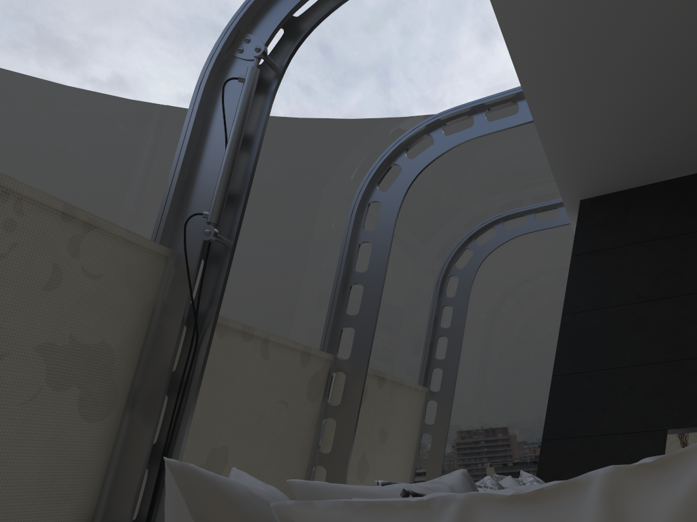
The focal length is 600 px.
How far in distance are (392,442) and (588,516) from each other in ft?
14.6

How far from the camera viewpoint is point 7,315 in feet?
6.50

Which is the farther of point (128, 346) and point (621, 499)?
point (128, 346)

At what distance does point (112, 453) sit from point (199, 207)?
1069 millimetres

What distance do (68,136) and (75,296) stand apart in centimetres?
58

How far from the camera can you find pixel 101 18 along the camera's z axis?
2292 mm

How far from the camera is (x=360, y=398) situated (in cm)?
378

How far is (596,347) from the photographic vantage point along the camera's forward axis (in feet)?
14.1

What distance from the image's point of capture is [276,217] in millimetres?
3379

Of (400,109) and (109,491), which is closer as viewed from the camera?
(109,491)

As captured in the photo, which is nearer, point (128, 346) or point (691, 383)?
point (128, 346)

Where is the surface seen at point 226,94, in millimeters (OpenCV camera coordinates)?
(-559, -765, 2764)

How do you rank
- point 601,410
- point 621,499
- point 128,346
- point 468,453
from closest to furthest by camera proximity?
point 621,499
point 128,346
point 601,410
point 468,453

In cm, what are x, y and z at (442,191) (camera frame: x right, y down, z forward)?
(77, -57, 494)

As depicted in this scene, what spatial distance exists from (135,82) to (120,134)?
0.77 feet

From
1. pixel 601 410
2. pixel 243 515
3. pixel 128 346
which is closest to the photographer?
pixel 243 515

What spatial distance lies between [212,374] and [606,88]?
2.60 metres

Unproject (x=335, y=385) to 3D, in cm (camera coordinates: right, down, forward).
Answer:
(-9, 82, 397)

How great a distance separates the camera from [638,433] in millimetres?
4026

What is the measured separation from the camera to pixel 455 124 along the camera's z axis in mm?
4193

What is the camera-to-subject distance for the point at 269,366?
3301mm

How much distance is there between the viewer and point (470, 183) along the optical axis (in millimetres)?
4999

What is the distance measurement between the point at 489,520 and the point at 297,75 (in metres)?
2.93
